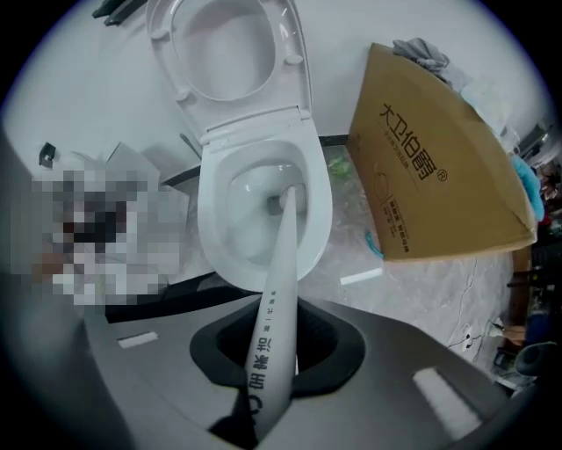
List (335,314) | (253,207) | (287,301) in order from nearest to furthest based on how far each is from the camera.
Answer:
1. (335,314)
2. (287,301)
3. (253,207)

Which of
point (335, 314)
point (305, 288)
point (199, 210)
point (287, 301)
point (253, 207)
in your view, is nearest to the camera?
point (335, 314)

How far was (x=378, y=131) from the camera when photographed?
1.414 ft

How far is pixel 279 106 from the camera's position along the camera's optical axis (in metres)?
0.318

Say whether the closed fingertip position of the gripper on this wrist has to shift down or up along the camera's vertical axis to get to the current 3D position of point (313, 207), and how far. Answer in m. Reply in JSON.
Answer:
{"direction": "up", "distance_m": 0.096}

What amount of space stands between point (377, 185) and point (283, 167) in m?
0.482

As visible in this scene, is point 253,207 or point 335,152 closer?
point 253,207

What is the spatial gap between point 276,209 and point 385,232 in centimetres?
55.2

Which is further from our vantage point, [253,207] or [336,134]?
[336,134]

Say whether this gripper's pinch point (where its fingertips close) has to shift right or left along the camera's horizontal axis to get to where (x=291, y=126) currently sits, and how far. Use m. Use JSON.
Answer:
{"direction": "right", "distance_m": 0.039}

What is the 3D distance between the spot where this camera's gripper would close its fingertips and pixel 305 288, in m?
0.602

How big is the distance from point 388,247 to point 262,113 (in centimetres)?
77.2

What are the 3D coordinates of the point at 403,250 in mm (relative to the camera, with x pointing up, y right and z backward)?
(-95, 527, -447)

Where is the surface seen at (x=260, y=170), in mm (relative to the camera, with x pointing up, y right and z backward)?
(222, -77, -486)

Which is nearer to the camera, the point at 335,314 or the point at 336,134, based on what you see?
the point at 335,314

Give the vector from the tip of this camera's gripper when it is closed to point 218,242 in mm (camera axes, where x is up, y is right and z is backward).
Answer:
(19, -142, -194)

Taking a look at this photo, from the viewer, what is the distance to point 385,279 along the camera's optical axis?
58.2 centimetres

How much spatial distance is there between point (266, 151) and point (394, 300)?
3.088ft

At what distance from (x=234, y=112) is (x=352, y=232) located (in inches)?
28.86

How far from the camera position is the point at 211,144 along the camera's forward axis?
14.46 inches

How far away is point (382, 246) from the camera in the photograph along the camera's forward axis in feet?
1.985

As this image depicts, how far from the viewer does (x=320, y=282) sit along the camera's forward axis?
632mm

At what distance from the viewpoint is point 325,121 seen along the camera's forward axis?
2.081 ft

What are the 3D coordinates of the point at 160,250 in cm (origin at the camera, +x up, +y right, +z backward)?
(-13.5, -70.5, -62.0)

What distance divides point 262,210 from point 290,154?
270 millimetres

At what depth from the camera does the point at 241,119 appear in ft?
1.107

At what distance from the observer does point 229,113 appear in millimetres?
314
